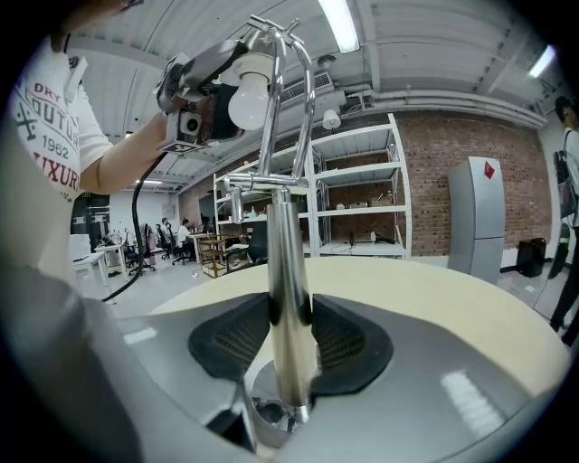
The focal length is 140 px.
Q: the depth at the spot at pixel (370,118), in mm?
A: Approximately 1443 mm.
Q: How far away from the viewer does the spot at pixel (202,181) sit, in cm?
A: 358.6 cm, roughly.
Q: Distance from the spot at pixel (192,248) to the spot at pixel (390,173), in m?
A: Straight line: 4.763 m.
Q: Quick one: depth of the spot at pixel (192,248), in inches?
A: Somewhere near 138.5 in.
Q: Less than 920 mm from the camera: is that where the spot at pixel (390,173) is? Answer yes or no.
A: no
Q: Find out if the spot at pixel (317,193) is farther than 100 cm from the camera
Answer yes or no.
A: yes
